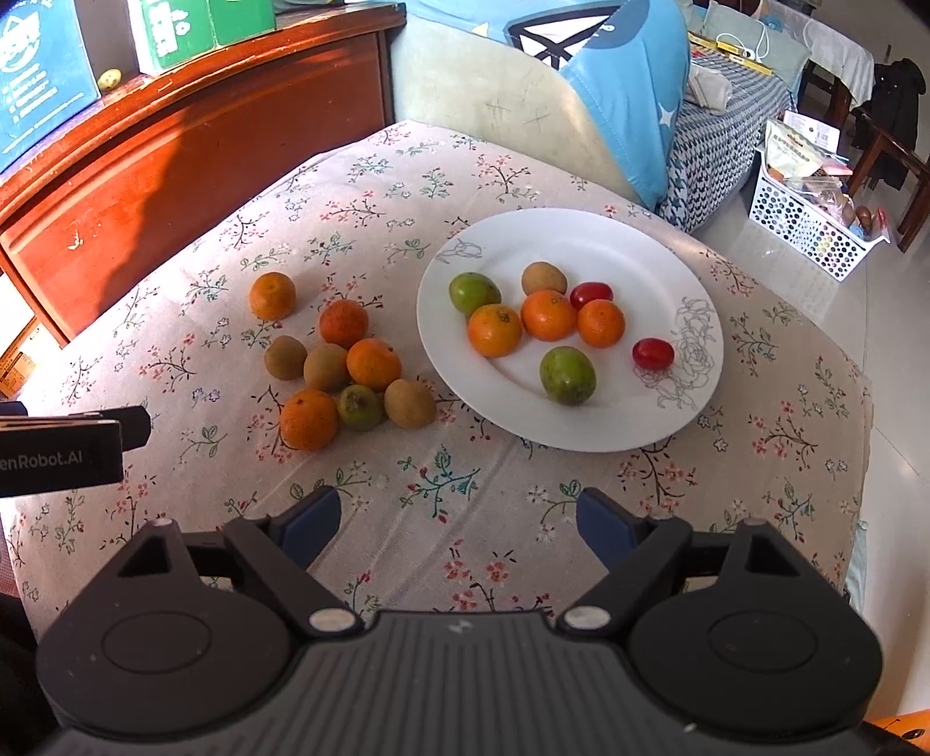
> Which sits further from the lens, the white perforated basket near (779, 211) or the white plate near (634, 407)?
The white perforated basket.
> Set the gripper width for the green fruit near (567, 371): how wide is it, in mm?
30 millimeters.
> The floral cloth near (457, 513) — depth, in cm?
21.4 centimeters.
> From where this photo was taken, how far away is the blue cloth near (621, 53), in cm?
25.2 centimeters.
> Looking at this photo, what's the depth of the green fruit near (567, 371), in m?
0.224 meters.
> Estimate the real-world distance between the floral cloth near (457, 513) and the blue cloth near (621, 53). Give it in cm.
36.2 centimeters.
